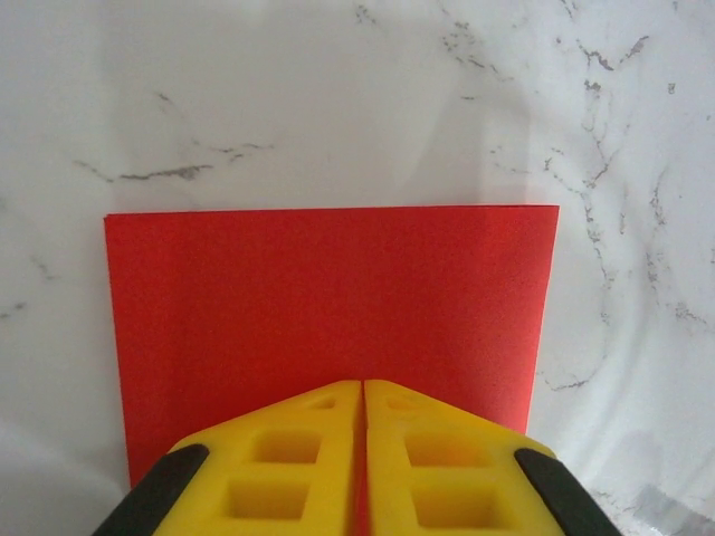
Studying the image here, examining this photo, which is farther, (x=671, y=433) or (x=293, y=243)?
(x=671, y=433)

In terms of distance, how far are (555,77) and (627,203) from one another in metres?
0.050

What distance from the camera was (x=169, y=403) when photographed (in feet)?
0.234

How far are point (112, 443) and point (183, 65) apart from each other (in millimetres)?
59

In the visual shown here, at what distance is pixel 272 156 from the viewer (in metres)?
0.073

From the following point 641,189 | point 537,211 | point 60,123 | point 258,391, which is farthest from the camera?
point 641,189

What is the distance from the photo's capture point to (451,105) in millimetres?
90

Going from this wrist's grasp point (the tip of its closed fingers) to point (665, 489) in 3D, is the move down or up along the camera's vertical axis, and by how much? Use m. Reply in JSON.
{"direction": "down", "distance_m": 0.069}

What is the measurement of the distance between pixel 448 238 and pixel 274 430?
0.052 meters

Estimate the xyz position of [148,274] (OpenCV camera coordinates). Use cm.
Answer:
(-3.1, 0.1, 6.6)

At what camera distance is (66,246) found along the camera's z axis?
60mm

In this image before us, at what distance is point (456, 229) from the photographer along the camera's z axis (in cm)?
9.5

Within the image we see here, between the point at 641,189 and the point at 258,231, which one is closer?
the point at 258,231

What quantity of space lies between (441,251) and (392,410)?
0.036 m

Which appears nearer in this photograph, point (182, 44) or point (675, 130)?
point (182, 44)

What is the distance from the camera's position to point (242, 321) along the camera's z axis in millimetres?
75

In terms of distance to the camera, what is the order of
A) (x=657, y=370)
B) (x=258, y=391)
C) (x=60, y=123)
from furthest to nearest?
(x=657, y=370) → (x=258, y=391) → (x=60, y=123)

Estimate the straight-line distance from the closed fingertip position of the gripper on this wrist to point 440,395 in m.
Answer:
0.021

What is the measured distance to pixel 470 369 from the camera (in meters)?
0.106

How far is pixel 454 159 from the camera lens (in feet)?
0.304

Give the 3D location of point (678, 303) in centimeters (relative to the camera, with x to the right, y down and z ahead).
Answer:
(12.0, 1.4, 16.1)

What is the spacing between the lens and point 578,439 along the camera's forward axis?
14.3cm

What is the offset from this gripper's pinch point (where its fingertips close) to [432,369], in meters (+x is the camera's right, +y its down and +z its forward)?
(0.017, -0.006, 0.005)

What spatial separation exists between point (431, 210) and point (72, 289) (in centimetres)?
6.5

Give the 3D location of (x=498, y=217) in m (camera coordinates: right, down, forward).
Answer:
(0.033, -0.011, 0.100)

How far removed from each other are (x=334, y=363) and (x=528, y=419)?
7.2 cm

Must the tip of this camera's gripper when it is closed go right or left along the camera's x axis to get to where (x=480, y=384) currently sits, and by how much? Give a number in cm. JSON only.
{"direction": "right", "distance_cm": 3.0}
